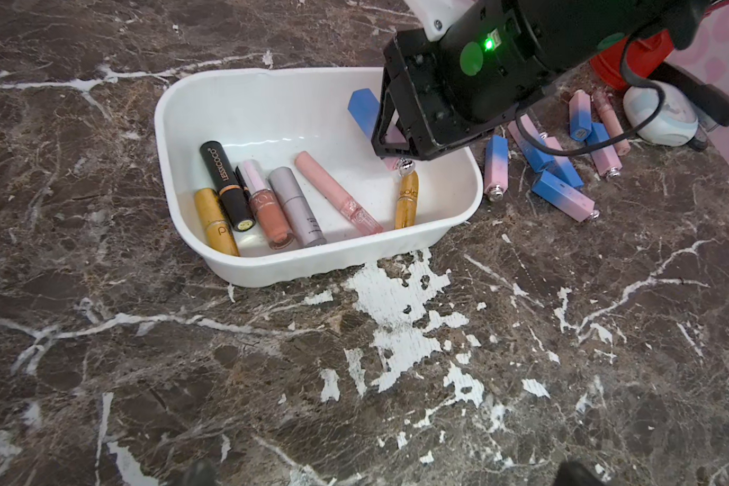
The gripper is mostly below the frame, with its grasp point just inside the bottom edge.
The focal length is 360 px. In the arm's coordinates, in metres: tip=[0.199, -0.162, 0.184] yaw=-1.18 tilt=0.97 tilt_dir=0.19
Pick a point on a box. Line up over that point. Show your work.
Box: at (273, 269)
Spot straight below the gripper: (315, 473)
Gap right in the image: about -0.044 m
Gap up in the image: about 0.117 m
Image right, in the arm's axes = (cos(yaw), sin(yaw)) = (cos(-1.18), sin(-1.18)) = (0.381, -0.925)
Image up, in the arm's axes = (-sin(yaw), cos(yaw)) = (0.925, 0.381)
Move = gap right * image right + gap up * image up = -0.044 * (0.381, -0.925) + 0.117 * (0.925, 0.381) = (0.091, 0.085) m
New position = tip + move = (0.199, -0.162) + (0.091, 0.085) = (0.290, -0.077) m
Length of the move = sqrt(0.091^2 + 0.085^2) = 0.125 m
Already lined up (within 0.02 m)? 0.125 >= 0.02, so no
